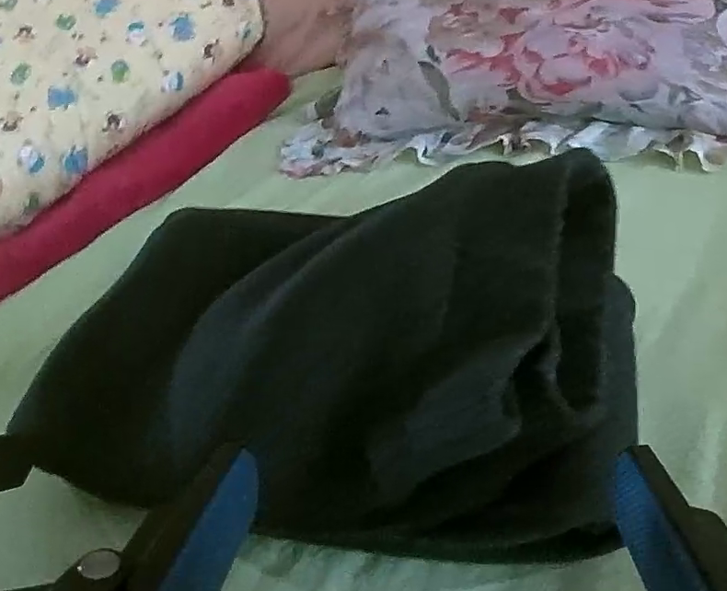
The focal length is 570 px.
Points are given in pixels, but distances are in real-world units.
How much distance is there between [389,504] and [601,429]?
6.0 centimetres

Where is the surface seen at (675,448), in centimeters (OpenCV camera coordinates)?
(10.4, 5.2, 16.5)

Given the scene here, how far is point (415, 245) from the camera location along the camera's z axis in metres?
0.170

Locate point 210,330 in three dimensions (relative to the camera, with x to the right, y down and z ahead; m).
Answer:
(-0.056, 0.013, 0.201)

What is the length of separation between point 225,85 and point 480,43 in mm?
374

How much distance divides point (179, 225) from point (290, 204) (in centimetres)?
16.1

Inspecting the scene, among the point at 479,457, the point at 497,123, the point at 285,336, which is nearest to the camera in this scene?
the point at 479,457

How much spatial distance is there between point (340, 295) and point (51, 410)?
0.472 feet

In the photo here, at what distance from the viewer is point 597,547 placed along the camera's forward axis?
0.146m

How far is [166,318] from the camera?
228 mm

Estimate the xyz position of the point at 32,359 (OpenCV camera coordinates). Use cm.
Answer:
(-24.4, 4.5, 36.4)

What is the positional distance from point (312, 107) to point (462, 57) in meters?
0.205

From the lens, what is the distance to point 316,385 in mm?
164

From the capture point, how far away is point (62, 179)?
53.7cm

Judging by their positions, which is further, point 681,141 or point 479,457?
point 681,141

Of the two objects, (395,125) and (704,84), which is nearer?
(704,84)

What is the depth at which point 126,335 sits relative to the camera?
8.98 inches

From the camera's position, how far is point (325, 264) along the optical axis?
0.181m

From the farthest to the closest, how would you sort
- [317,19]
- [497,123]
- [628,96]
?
[317,19]
[497,123]
[628,96]

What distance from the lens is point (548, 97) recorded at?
359 mm

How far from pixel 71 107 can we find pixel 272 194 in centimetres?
27.5

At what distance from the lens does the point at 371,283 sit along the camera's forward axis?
0.171m

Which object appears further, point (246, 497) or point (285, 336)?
point (285, 336)
